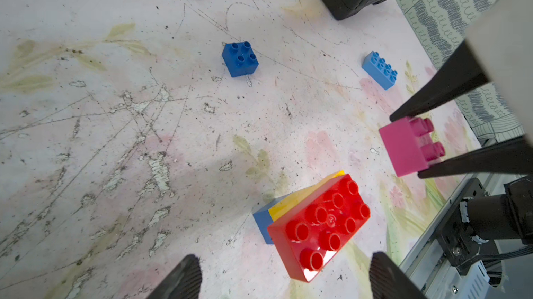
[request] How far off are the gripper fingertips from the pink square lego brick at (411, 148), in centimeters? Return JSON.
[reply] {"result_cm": 10.0}
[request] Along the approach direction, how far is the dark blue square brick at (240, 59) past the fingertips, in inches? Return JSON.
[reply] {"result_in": 8.6}
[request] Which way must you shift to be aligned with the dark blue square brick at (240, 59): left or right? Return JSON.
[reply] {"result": "left"}
